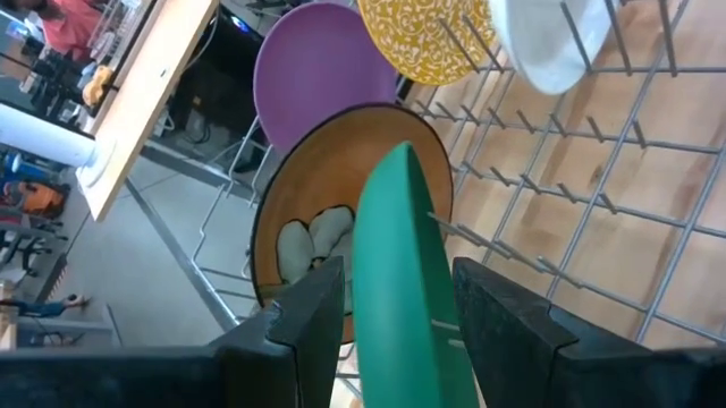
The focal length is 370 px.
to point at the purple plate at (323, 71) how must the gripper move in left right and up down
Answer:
The lateral and vertical move bringing the gripper in line with the purple plate at (323, 71) is 0.062 metres left and 0.058 metres up.
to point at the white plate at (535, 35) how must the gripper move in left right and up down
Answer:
The lateral and vertical move bringing the gripper in line with the white plate at (535, 35) is 0.125 metres right and 0.085 metres up.
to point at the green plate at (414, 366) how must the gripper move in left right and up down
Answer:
The lateral and vertical move bringing the gripper in line with the green plate at (414, 366) is 0.006 metres right and 0.034 metres down.
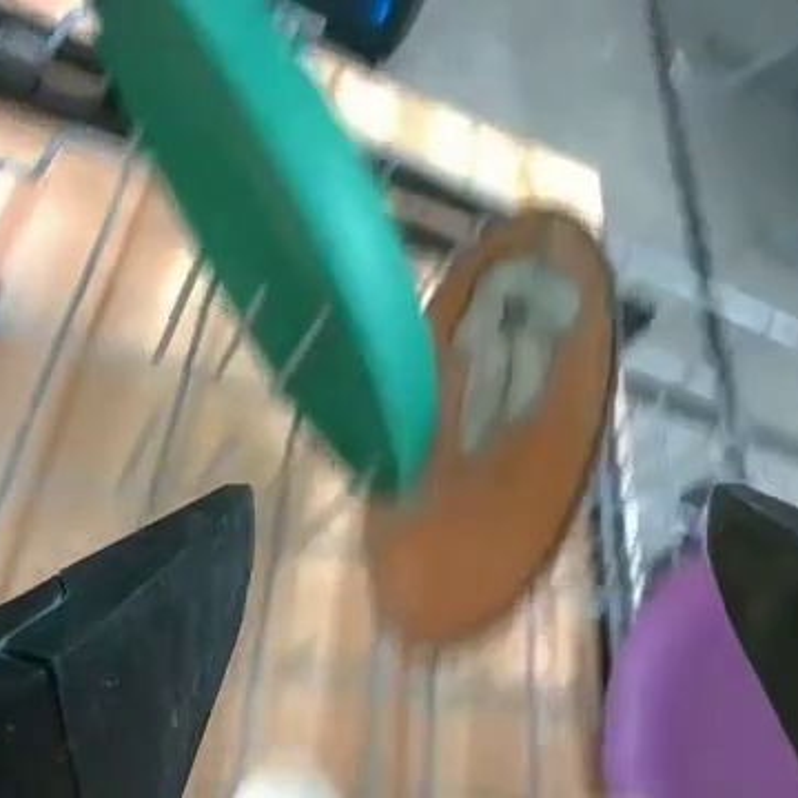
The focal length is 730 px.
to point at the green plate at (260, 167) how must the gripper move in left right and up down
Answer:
The lateral and vertical move bringing the gripper in line with the green plate at (260, 167) is 0.061 metres left and 0.044 metres up.
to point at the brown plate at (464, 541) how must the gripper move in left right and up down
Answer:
The lateral and vertical move bringing the gripper in line with the brown plate at (464, 541) is 0.000 metres left and 0.116 metres down.
